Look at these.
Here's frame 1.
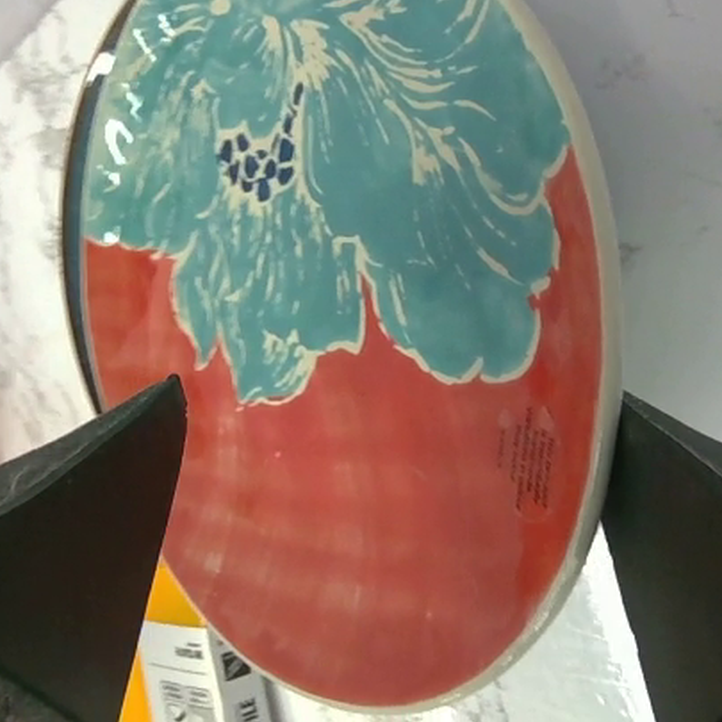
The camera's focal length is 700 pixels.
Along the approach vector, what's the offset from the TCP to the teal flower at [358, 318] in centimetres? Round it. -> 4
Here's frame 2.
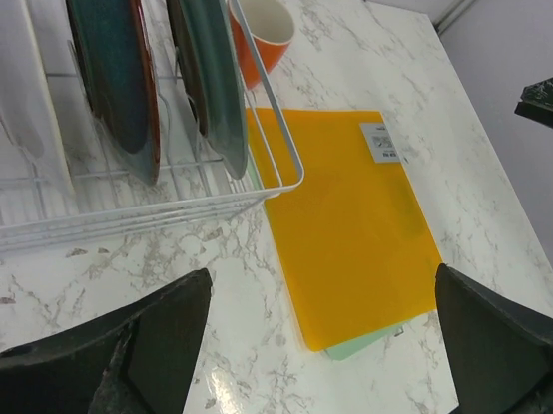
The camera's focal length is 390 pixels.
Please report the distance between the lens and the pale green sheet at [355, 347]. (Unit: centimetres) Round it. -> 45
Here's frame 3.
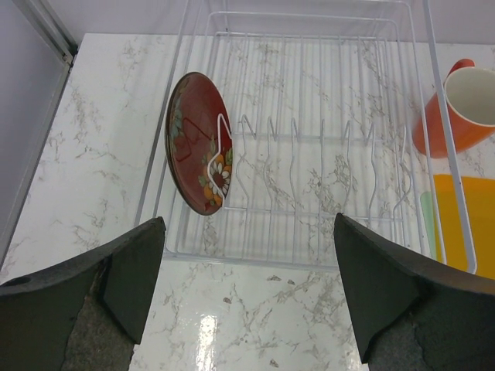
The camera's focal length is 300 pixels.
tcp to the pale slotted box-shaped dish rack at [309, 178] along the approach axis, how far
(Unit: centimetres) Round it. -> 19
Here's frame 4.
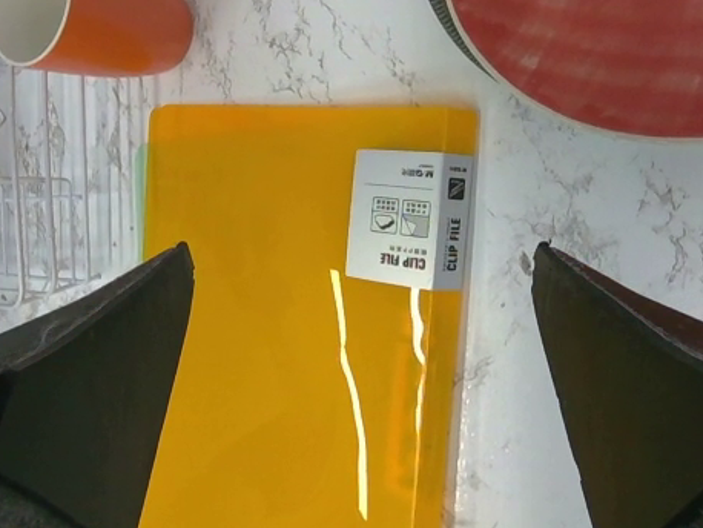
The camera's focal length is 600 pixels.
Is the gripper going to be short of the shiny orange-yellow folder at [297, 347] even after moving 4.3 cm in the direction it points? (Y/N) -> Y.
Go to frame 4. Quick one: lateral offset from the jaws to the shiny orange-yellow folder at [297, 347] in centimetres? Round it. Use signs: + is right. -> -4
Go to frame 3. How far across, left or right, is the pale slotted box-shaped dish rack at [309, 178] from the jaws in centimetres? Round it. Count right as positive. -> +8
